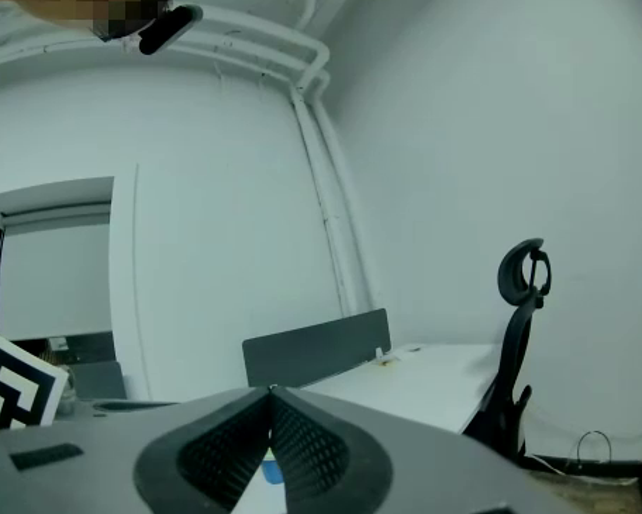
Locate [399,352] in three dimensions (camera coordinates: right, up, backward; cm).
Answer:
(43.5, -49.6, -107.1)

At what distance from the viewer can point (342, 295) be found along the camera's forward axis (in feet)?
3.79

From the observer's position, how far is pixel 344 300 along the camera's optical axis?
114.4cm

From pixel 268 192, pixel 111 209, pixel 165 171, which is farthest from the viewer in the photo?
pixel 268 192

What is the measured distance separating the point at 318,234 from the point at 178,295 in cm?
80.9

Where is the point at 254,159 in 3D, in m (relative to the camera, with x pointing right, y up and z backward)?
(-0.358, 0.562, -1.134)

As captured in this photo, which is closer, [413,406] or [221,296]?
[413,406]

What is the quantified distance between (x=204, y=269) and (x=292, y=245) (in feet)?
1.52

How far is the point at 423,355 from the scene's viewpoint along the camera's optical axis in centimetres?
96.7

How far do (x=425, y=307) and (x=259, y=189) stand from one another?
1113 millimetres

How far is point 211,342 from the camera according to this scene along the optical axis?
2.379ft

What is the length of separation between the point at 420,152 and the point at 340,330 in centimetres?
107.3

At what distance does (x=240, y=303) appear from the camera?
2.780ft

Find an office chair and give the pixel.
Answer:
[517,330]

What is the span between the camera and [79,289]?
1.848 feet

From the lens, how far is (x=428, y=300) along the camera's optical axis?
1153 mm

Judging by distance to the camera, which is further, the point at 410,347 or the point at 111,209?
the point at 410,347

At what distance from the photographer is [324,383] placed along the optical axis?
2.628ft
